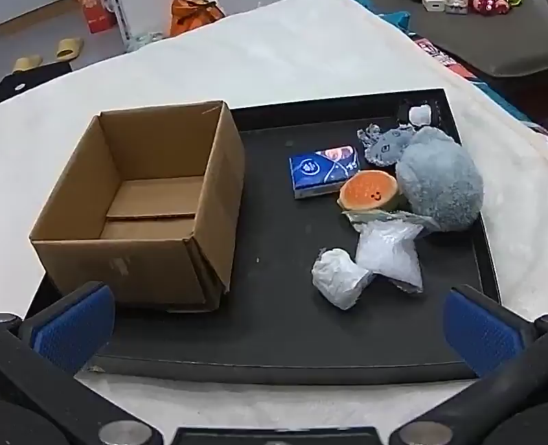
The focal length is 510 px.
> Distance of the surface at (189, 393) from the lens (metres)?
Roughly 0.371 m.
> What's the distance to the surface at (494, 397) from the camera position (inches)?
2.6 in or so.
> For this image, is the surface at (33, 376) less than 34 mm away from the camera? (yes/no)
no
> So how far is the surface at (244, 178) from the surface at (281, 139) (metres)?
It comes to 0.069 m.
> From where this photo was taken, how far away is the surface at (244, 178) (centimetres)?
It's about 52.9 cm away.
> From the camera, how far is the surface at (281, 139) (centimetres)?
It's 56.2 cm away.
